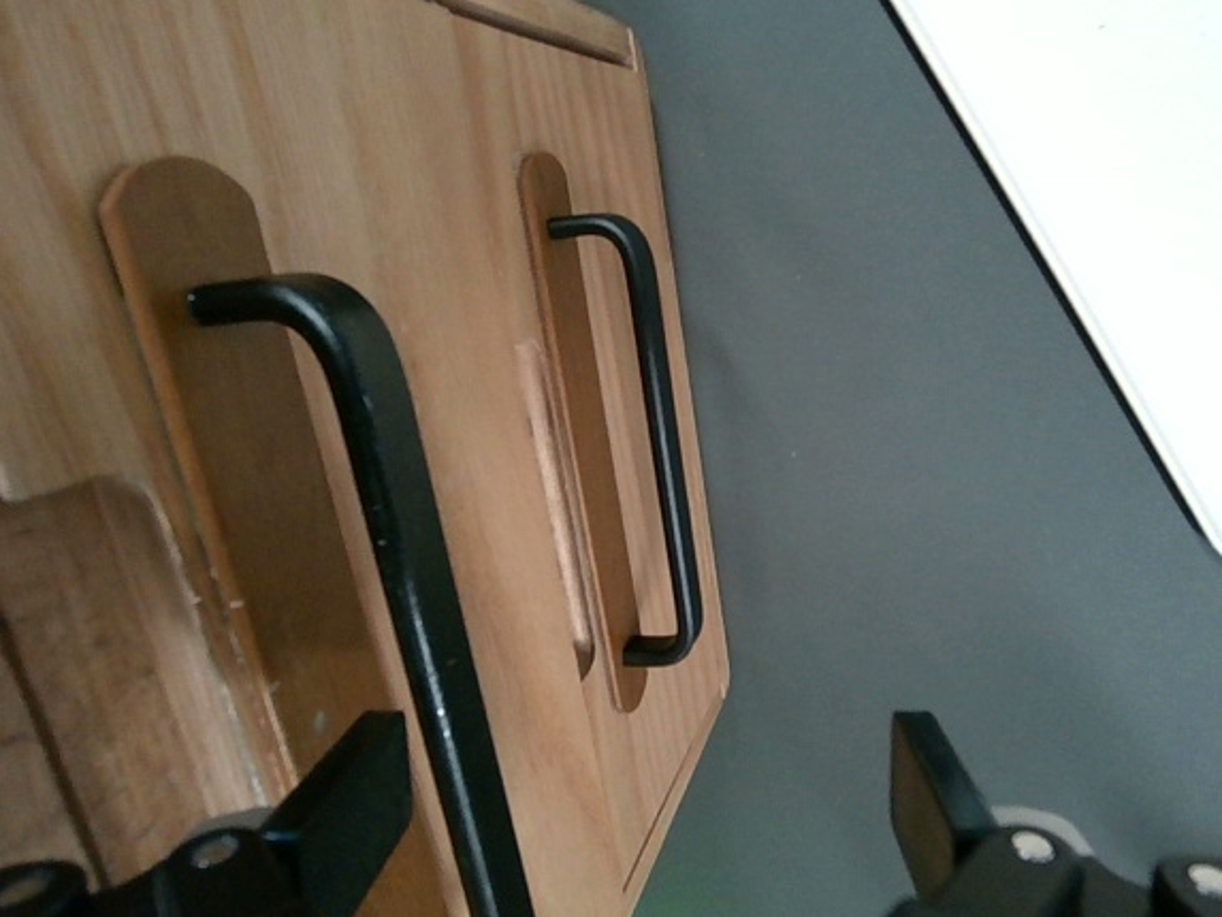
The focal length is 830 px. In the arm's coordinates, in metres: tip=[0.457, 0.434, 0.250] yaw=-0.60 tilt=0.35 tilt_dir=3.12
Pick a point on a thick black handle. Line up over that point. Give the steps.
Thick black handle: pixel (670, 649)
Going straight down, the gripper lands at: (834, 388)
Gap right in the image ~ -0.041 m
Gap up in the image ~ -0.071 m
Image right, in the arm's axes = (cos(yaw), sin(yaw)) = (cos(-0.60), sin(-0.60)) = (0.825, -0.565)
Image up, in the arm's axes = (-sin(yaw), cos(yaw)) = (0.565, 0.825)
Move = gap right * image right + gap up * image up = -0.041 * (0.825, -0.565) + (-0.071) * (0.565, 0.825) = (-0.074, -0.035) m
New position = tip + move = (0.457, 0.434) + (-0.074, -0.035) = (0.383, 0.399) m
Length of the move = sqrt((-0.074)**2 + (-0.035)**2) = 0.082 m
Already lined up (within 0.02 m)? 0.082 >= 0.02, so no
